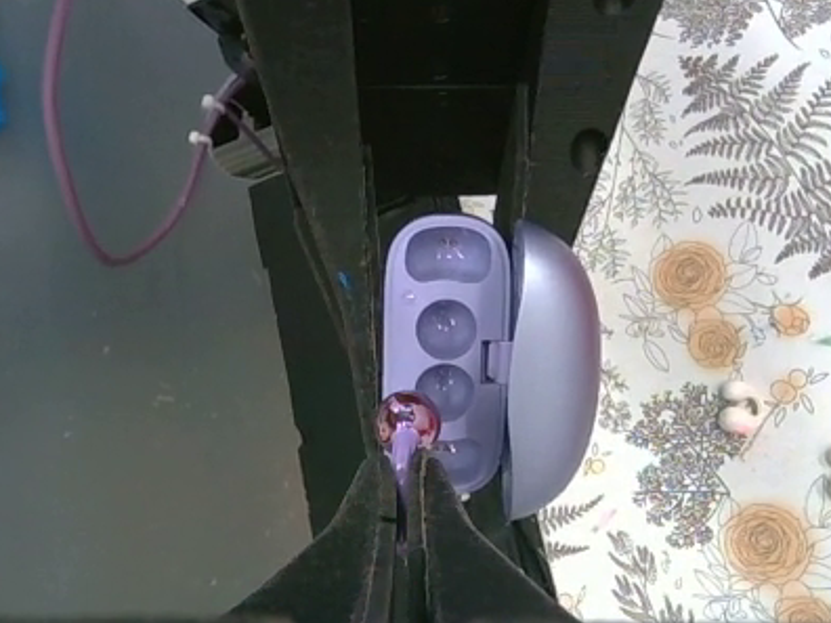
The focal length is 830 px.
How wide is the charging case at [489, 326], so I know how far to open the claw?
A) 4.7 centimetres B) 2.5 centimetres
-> A) 4.7 centimetres
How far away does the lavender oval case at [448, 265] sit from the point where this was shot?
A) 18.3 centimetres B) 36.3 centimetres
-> A) 18.3 centimetres
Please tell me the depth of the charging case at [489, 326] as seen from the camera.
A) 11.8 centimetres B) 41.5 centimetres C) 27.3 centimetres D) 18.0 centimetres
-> D) 18.0 centimetres
